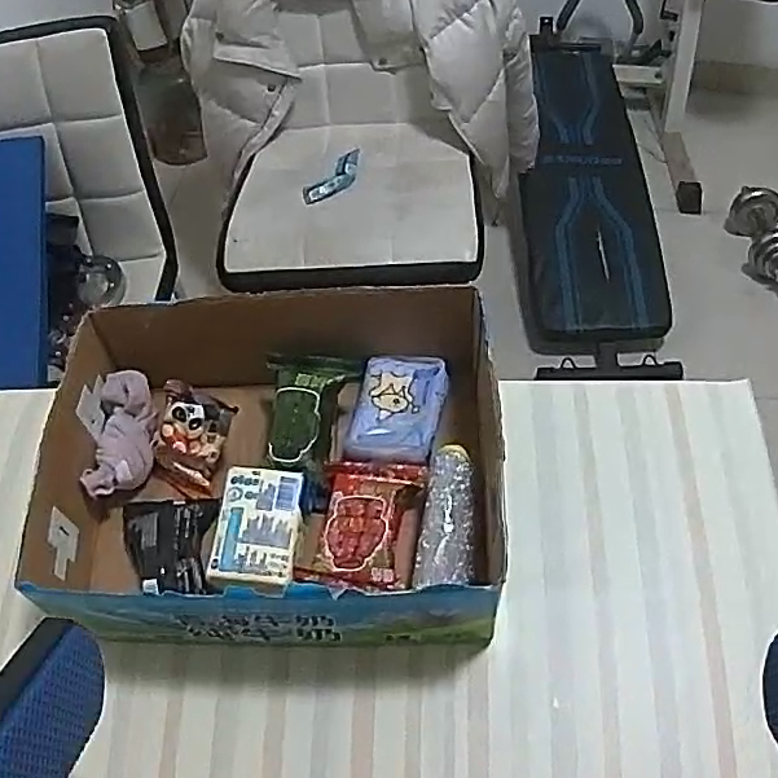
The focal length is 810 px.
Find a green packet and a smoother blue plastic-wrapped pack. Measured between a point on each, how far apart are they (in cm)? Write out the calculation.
Green packet: pixel (303, 409), depth ≈ 64.5 cm
Smoother blue plastic-wrapped pack: pixel (404, 391), depth ≈ 66.7 cm
Offset across the image ≈ 8.2 cm
Depth offset = 66.7 - 64.5 = 2.2 cm
Total distance = sqrt(offset across the image^2 + depth offset^2) = sqrt(8.2^2 + 2.2^2) = 8.5 cm
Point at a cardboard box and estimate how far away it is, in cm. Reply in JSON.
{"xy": [216, 344], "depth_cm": 67.9}
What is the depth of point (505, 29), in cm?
132.0
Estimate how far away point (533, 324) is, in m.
1.681
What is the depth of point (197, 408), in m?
0.629
